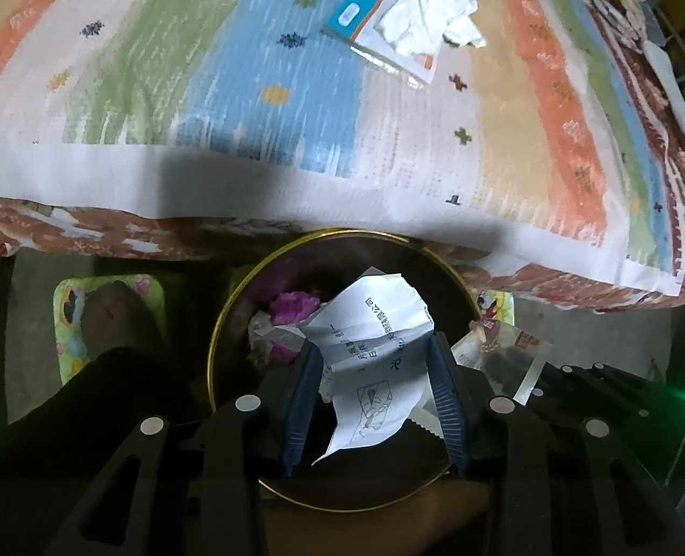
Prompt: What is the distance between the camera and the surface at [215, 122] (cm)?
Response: 18.2 cm.

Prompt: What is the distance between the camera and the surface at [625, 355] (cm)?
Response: 114.7 cm.

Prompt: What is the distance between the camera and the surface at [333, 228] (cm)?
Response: 25.3 cm.

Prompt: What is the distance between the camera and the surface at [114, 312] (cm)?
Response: 37.8 cm.

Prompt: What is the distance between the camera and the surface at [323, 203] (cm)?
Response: 22.3 cm.

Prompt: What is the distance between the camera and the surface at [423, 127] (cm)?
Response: 22.2 cm.

